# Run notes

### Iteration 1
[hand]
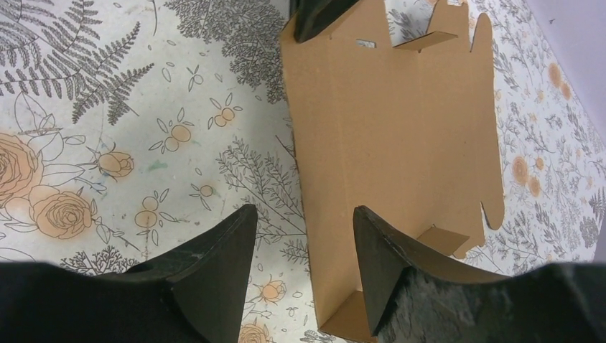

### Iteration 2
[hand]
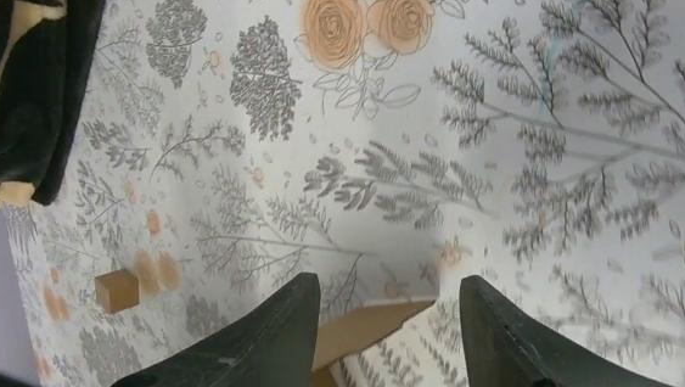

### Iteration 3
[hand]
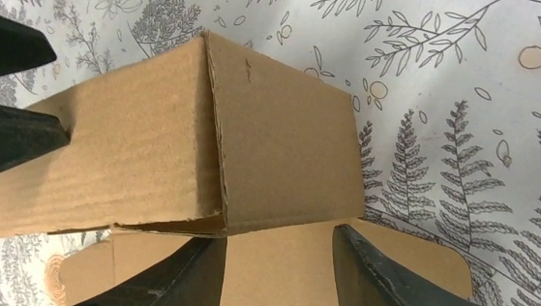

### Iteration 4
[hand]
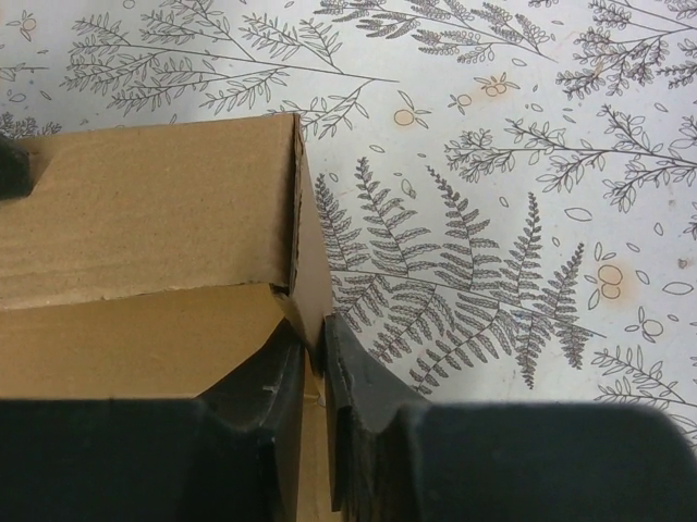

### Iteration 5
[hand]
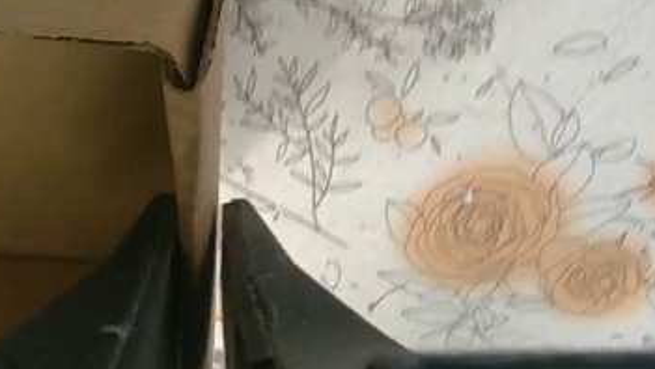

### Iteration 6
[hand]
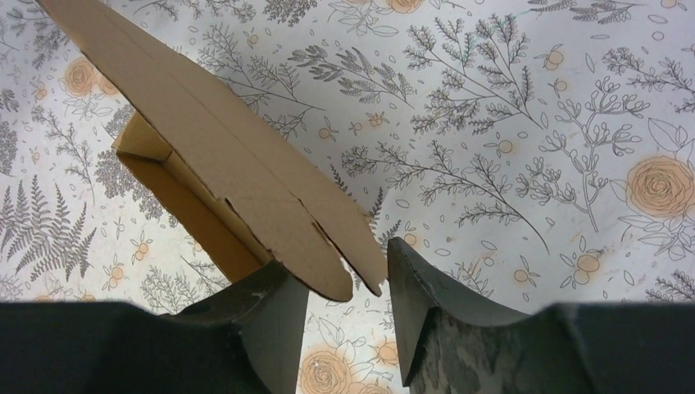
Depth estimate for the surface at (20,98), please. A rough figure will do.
37 cm.
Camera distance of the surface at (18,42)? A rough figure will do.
37 cm.
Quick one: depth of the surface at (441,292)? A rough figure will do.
9 cm.
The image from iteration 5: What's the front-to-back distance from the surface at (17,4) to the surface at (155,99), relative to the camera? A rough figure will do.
6 cm.
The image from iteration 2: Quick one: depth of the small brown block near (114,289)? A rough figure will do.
44 cm.
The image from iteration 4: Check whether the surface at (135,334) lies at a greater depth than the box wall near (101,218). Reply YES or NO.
YES.
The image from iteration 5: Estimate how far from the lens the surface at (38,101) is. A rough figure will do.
15 cm.
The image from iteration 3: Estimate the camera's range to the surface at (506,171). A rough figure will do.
15 cm.
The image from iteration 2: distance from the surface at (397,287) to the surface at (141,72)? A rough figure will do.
24 cm.
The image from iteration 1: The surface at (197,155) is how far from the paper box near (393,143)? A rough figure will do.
17 cm.
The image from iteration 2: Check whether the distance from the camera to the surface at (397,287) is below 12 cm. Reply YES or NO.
NO.
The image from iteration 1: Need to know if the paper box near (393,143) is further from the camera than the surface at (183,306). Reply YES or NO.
YES.
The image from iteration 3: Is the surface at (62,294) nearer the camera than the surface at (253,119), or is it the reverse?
The surface at (253,119).
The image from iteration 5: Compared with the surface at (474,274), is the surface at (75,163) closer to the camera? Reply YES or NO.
YES.
